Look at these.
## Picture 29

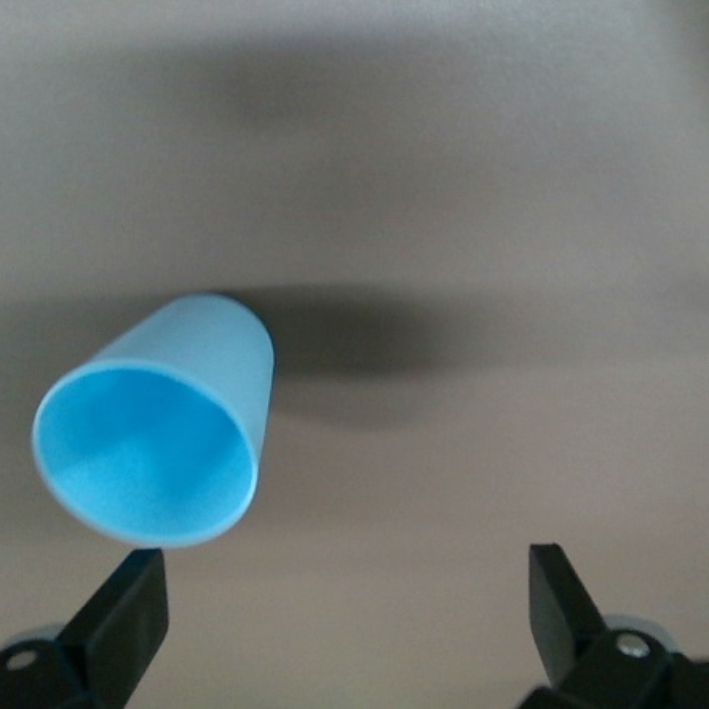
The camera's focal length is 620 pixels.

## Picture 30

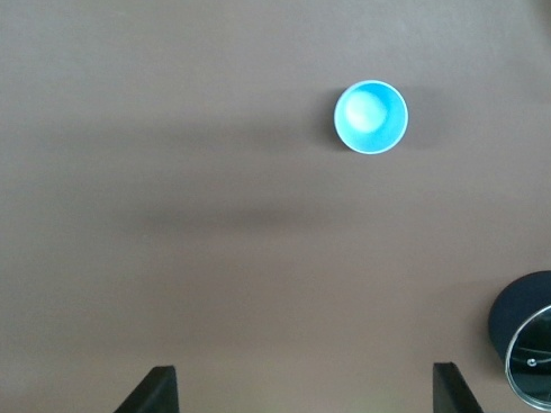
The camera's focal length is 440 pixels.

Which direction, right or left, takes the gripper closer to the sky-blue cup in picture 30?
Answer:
Right
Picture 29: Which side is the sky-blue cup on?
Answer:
Left
